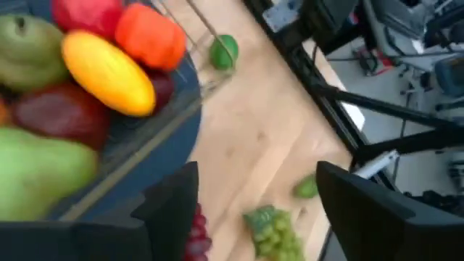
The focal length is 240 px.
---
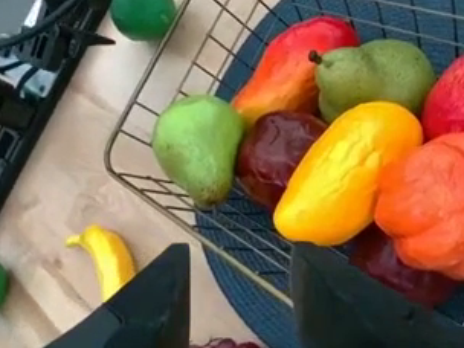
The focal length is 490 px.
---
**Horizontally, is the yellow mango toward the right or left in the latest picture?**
right

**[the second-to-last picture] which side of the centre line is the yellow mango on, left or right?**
left

